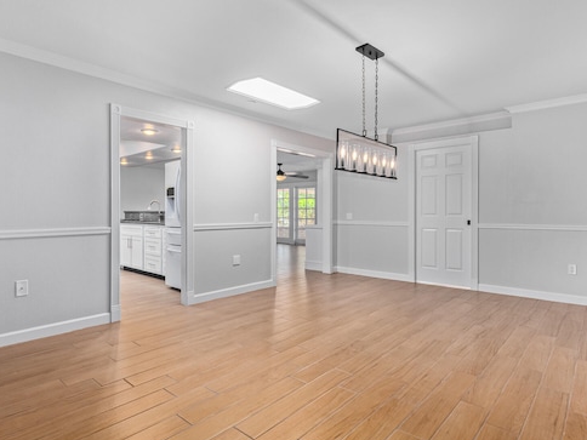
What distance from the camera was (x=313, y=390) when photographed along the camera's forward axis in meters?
2.37

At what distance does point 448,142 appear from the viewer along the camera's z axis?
567 cm

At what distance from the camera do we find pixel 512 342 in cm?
334

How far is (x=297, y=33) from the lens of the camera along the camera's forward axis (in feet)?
9.38

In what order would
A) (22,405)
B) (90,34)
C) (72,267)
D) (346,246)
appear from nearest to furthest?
1. (22,405)
2. (90,34)
3. (72,267)
4. (346,246)

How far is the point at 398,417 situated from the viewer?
2099mm

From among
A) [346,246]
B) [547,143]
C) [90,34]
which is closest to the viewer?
[90,34]

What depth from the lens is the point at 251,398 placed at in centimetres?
226

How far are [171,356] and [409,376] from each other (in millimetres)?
1744

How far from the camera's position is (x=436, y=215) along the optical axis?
587cm

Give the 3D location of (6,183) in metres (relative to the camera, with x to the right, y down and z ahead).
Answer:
(-2.37, -0.30, 2.98)

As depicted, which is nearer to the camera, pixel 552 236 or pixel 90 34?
pixel 90 34

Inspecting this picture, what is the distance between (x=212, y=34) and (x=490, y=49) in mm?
2323

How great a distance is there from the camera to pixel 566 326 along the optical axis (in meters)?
3.81

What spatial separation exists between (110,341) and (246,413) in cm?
171

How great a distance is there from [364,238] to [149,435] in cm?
516

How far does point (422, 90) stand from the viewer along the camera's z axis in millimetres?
4293

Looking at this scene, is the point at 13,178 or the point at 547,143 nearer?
the point at 13,178

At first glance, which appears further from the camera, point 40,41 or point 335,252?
point 335,252

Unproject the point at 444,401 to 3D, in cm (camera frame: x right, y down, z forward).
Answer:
(88, 107, 228)

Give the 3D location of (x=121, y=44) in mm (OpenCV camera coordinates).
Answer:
(-1424, -1459, 3004)

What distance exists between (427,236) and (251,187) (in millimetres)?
2873

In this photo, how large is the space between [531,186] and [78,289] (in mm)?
5435
